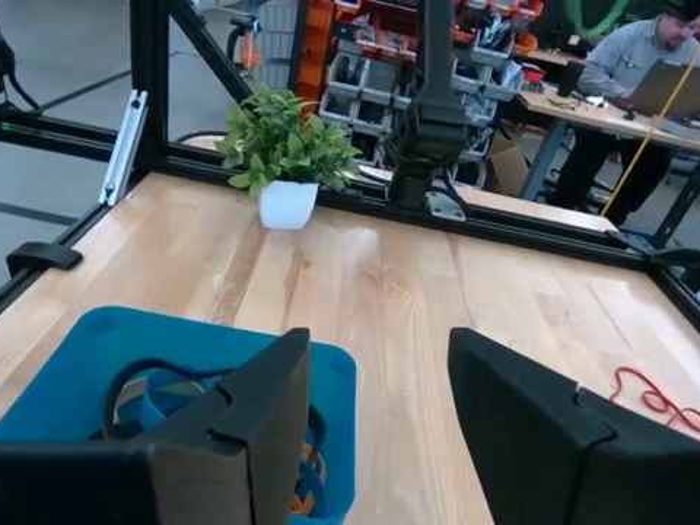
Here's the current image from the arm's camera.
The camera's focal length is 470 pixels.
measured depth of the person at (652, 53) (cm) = 240.3
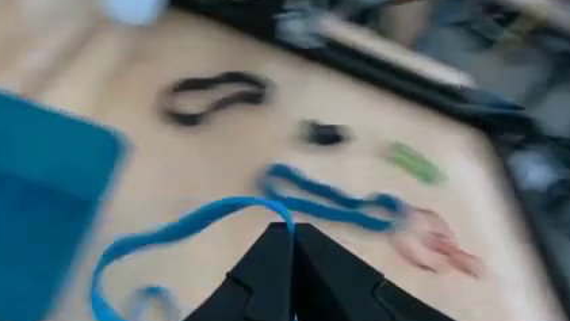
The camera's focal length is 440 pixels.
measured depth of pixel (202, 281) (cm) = 31.2
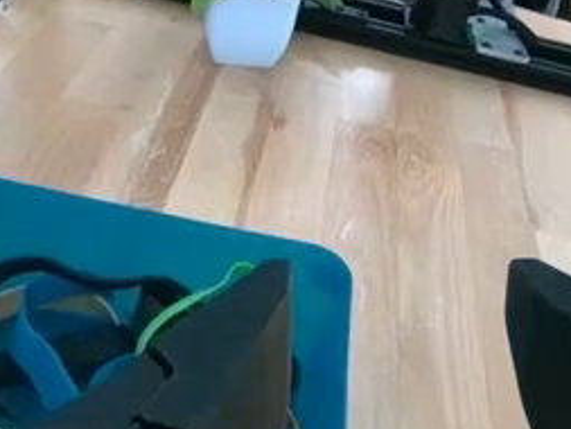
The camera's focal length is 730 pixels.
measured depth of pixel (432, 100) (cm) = 58.3
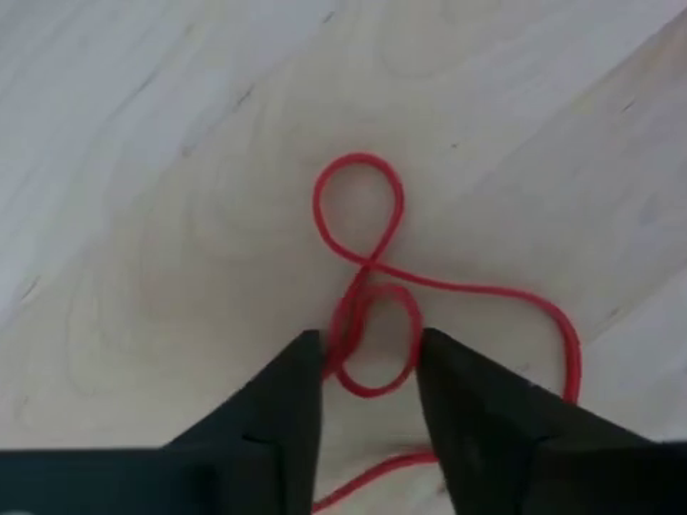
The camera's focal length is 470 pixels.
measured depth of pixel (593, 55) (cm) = 9.7
